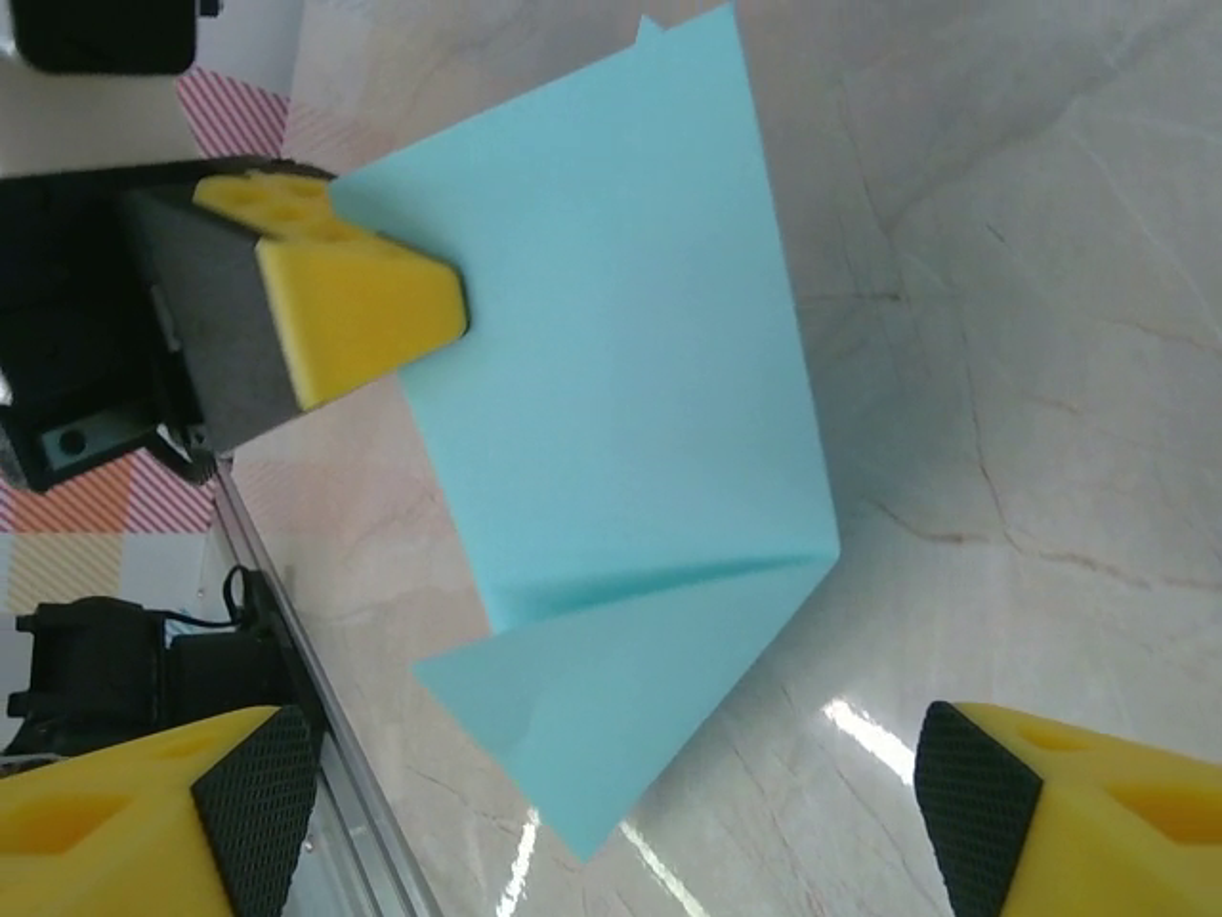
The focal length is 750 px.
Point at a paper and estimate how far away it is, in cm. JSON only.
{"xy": [617, 421], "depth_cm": 15.1}
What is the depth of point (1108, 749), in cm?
7.5
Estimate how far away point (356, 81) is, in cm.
48.4
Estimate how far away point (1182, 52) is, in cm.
12.5
